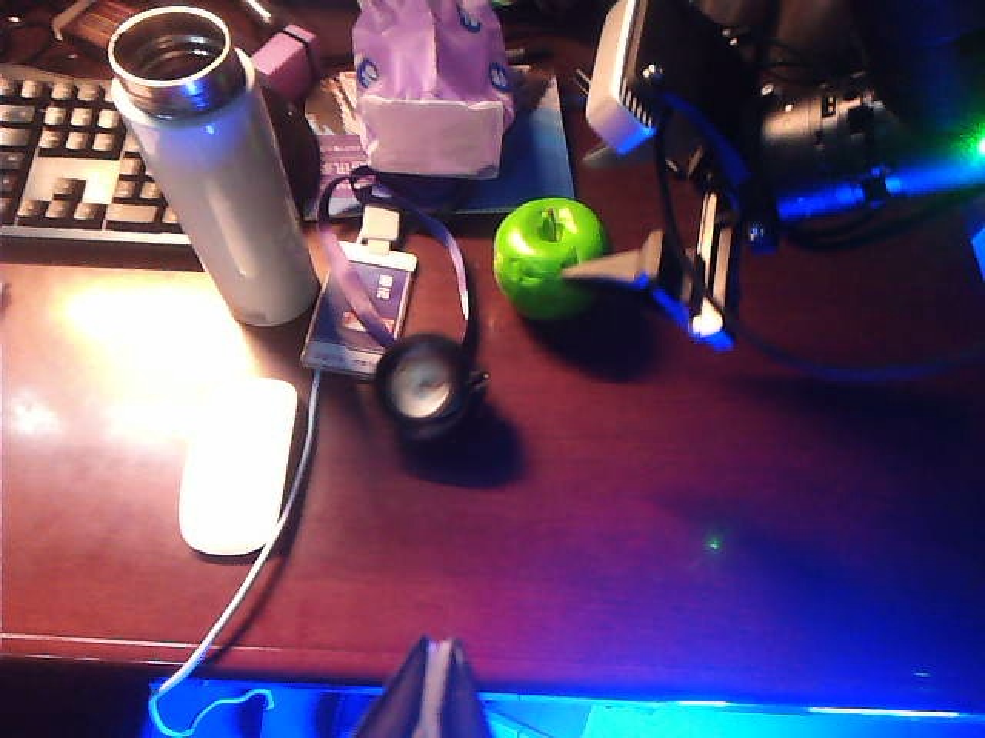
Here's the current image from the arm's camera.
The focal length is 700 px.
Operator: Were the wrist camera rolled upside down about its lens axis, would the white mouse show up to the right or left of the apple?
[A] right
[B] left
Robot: [A] right
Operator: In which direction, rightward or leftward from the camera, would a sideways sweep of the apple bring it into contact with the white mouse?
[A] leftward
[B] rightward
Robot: [A] leftward
